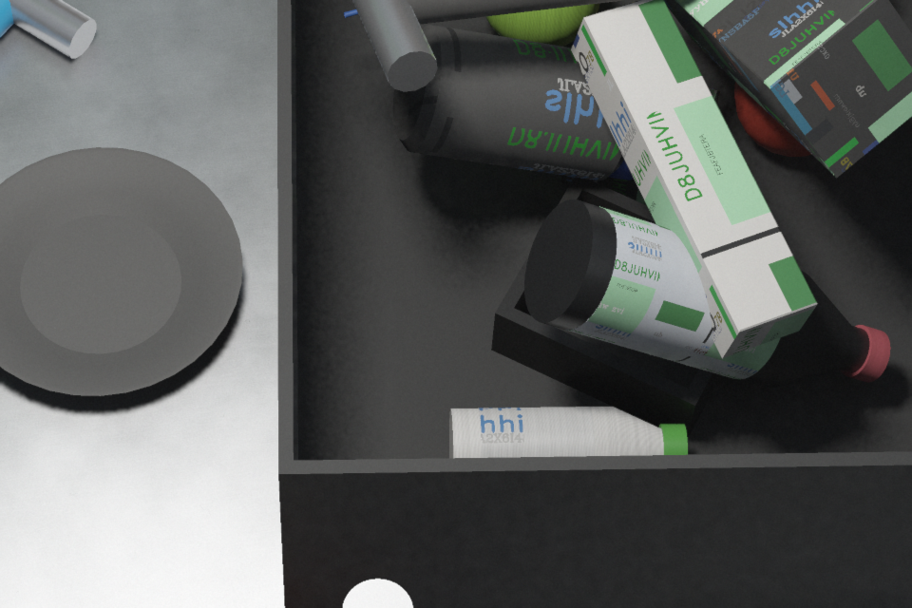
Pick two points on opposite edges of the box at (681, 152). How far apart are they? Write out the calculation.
Real span ≈ 20.0 cm
Opposite edges: (611, 9), (773, 339)
Span in the image = √((773 − 611)² + (339 − 9)²) = 368 px
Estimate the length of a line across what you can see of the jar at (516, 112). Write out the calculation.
Real span ≈ 7.1 cm
Opposite edges: (508, 167), (528, 41)
Span in the image = √((528 − 508)² + (167 − 41)²) = 128 px
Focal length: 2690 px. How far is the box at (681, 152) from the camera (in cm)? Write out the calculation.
Distance = focal length × real span / span in the image = 2690 × 20.0 / 368 = 146.2 cm
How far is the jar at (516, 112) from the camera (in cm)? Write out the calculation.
Distance = focal length × real span / span in the image = 2690 × 7.1 / 128 = 149.2 cm
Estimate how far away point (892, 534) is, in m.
1.337
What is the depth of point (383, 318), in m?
1.545
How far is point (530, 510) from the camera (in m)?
1.298
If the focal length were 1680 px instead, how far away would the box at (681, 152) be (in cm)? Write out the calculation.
Distance = focal length × real span / span in the image = 1680 × 20.0 / 368 = 91.3 cm
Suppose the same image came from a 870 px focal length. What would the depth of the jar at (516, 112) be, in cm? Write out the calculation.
Distance = focal length × real span / span in the image = 870 × 7.1 / 128 = 48.3 cm
